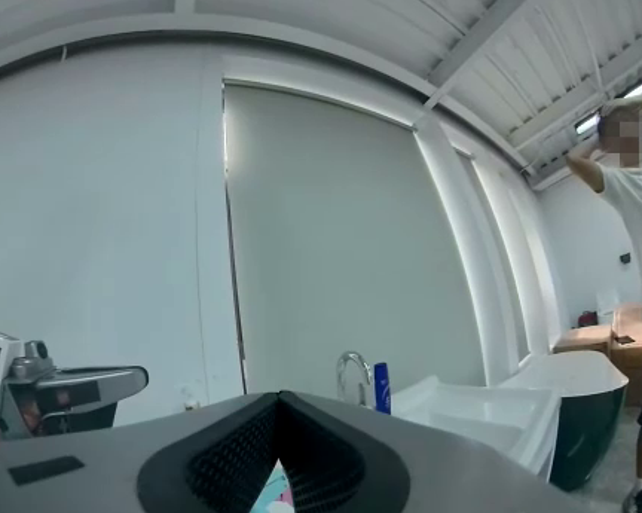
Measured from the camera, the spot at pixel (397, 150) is 65.8 inches away.
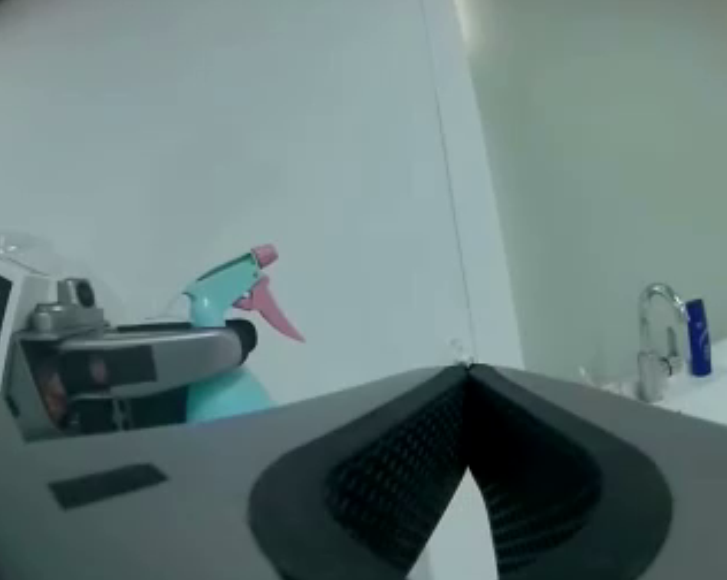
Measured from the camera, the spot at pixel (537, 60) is 33.4 inches away.
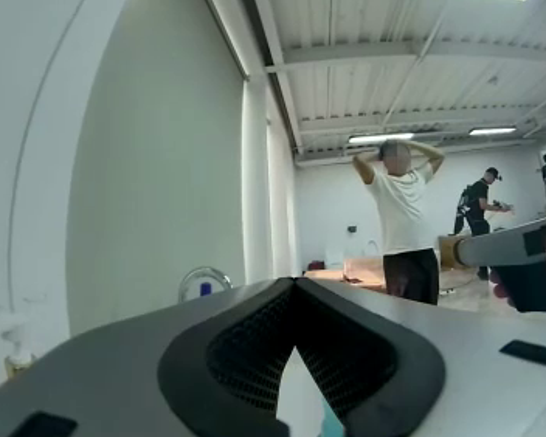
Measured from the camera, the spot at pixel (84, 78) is 12.7 inches away.
